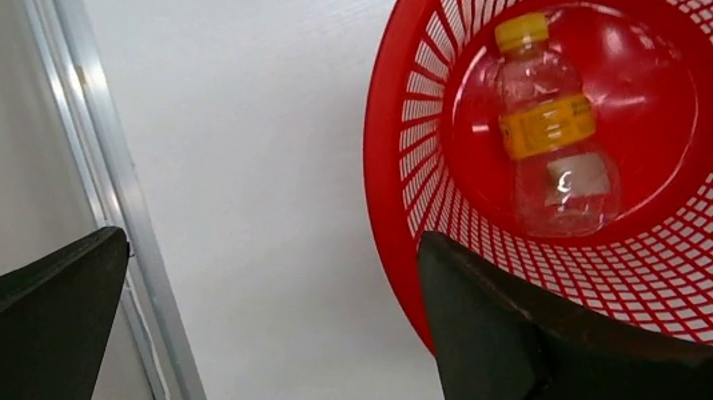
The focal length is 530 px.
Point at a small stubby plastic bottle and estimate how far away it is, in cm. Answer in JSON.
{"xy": [566, 178], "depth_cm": 34.2}
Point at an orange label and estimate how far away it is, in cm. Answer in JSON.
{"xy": [548, 127], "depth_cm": 32.9}
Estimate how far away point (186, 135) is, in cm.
43.9
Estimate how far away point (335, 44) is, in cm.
39.9
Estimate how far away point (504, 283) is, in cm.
10.0
